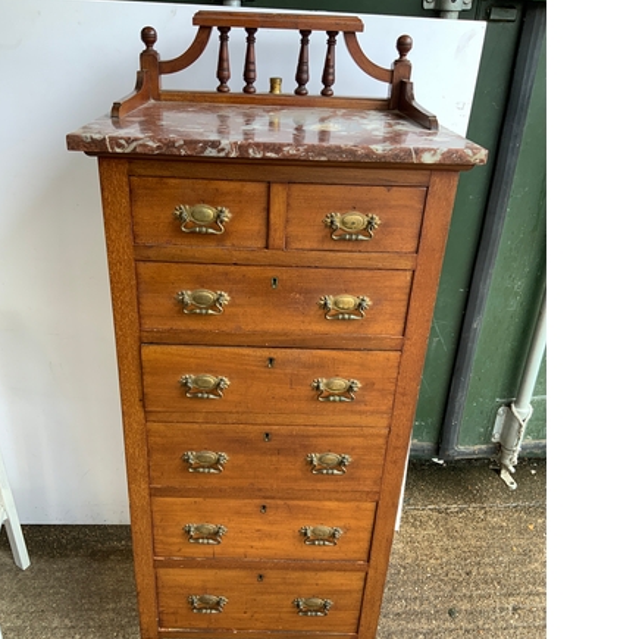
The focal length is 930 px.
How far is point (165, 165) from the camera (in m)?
1.524
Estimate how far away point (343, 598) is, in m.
1.937
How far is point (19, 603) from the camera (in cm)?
221.8
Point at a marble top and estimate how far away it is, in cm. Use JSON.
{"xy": [273, 134], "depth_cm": 155.3}
